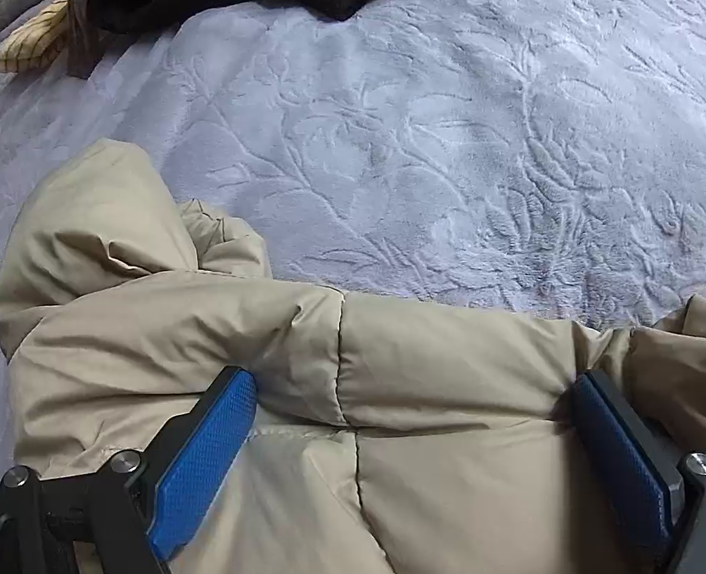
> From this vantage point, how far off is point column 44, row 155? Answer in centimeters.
28.4 cm
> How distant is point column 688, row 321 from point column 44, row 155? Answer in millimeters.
421 mm
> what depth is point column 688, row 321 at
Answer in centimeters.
11.0 cm
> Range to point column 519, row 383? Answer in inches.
4.5 in
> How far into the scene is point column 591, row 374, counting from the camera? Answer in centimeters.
10.5 cm
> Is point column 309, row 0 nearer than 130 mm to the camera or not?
no
